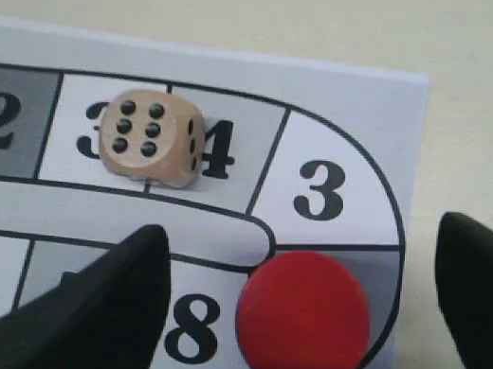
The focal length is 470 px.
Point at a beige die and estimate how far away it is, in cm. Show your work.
Position in the image: (153, 130)
Endpoints: (100, 124), (203, 147)
Size in the image = √((203 − 100)² + (147 − 124)²) = 106 px
Real size ≈ 3.7 cm
Distance from the camera = focal length × real size / size in the image = 470 × 3.7 / 106 = 16.4 cm
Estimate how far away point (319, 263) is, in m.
0.121
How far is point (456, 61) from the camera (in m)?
0.185
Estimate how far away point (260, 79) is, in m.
0.189
